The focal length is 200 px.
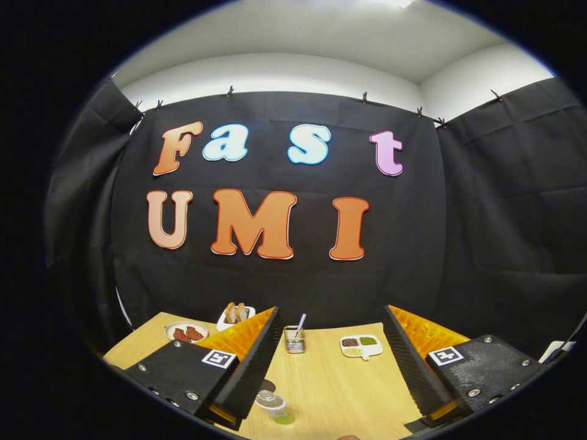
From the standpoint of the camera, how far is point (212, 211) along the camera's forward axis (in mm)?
797

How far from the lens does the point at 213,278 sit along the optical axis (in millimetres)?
781

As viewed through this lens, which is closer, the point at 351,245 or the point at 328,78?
the point at 351,245

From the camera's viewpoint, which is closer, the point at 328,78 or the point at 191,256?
the point at 191,256

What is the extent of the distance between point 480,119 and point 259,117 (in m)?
1.14

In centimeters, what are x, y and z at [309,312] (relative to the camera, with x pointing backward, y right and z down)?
(-76.8, 5.0, 45.0)

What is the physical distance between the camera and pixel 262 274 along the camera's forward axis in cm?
77.6

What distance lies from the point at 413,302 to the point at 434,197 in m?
0.62

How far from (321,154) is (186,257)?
0.79m

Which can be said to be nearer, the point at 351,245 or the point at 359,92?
the point at 351,245

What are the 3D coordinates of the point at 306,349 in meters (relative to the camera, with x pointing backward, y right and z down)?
(-0.596, 0.020, 0.549)

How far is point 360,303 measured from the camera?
77.1 centimetres

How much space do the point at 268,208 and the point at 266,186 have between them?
104 mm

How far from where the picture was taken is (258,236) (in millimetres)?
784

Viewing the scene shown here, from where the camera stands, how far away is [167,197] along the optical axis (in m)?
0.81

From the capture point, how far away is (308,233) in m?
0.79

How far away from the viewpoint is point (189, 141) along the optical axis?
842 mm
